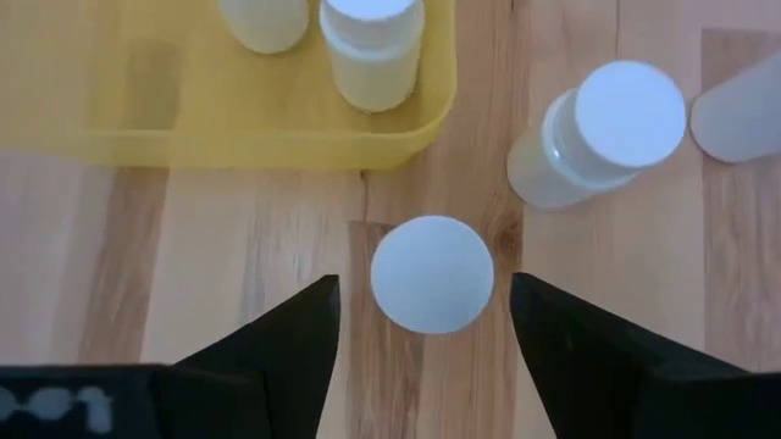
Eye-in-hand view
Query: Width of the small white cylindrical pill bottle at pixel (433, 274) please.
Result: I'd estimate 3.6 centimetres.
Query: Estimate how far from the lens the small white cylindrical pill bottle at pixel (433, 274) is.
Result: The camera is 11.7 centimetres from the small white cylindrical pill bottle at pixel (433, 274).
